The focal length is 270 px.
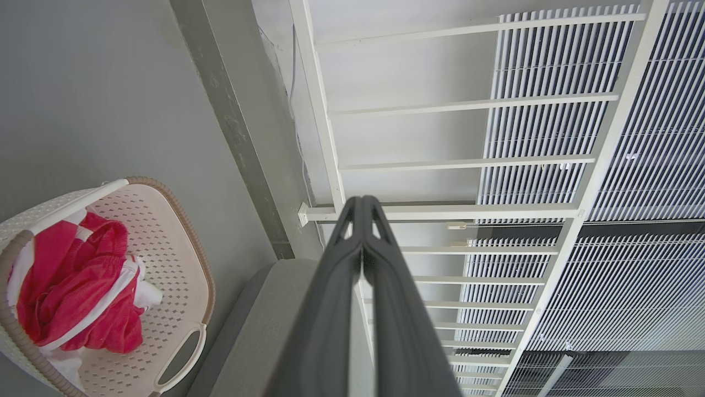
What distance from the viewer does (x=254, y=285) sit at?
0.712 meters

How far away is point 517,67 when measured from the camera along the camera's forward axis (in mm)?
695

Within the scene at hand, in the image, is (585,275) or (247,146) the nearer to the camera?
(247,146)

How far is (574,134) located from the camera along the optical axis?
0.751 m

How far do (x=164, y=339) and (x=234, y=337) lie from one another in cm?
19.3

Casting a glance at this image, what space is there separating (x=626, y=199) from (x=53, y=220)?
1.435 metres

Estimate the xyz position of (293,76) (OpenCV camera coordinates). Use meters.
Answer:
(-0.205, -0.398, 0.947)

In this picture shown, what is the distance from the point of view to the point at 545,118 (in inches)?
29.20

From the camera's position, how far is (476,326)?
4.263 ft

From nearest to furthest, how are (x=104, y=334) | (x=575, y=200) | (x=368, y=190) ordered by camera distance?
(x=104, y=334), (x=575, y=200), (x=368, y=190)

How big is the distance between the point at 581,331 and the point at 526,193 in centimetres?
96.3

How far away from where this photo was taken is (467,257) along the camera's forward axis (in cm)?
113.1

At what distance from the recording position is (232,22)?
0.658 meters

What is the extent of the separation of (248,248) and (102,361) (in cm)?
46.3

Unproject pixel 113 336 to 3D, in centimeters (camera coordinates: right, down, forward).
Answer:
(-34.0, 20.9, 36.3)

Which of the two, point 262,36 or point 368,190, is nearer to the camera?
point 262,36

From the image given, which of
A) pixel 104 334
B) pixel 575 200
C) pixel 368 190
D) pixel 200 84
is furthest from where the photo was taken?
pixel 368 190

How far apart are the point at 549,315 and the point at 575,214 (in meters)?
0.669

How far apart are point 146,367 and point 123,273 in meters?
0.153

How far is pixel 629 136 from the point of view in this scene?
802 mm

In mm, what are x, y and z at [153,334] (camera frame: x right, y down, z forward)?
(-324, 238, 422)

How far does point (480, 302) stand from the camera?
1.230 m

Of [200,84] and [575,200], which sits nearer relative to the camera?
[200,84]
